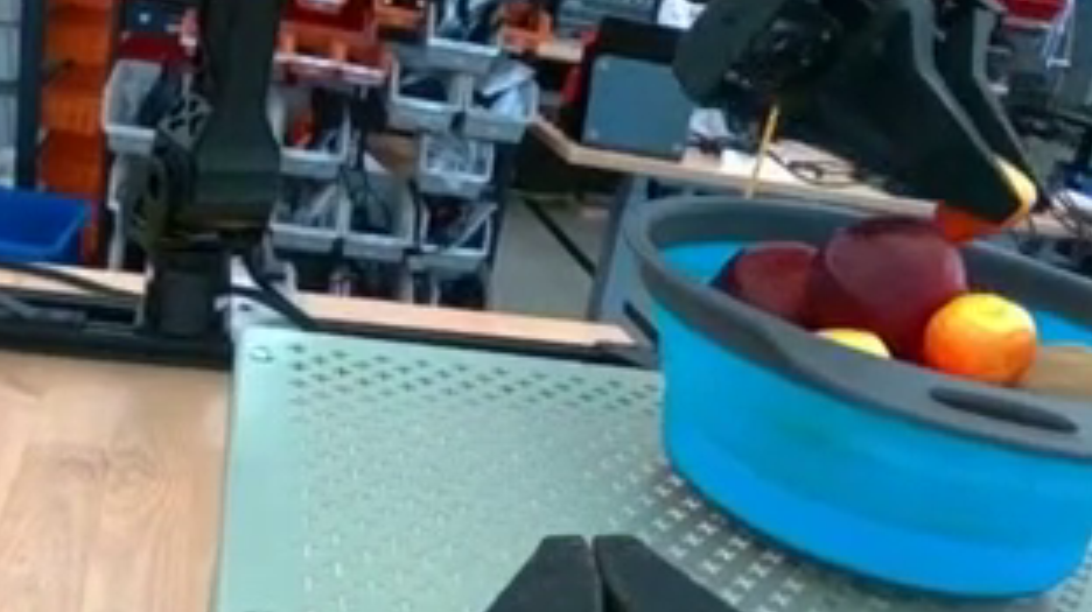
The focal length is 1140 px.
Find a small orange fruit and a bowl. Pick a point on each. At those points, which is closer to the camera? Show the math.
Small orange fruit: at (978, 344), depth ≈ 33.7 cm
Bowl: at (939, 480), depth ≈ 29.7 cm
Compare the depths: 29.7 < 33.7
Closer: bowl
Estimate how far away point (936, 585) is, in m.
0.325
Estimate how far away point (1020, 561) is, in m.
0.323
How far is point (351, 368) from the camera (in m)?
0.427
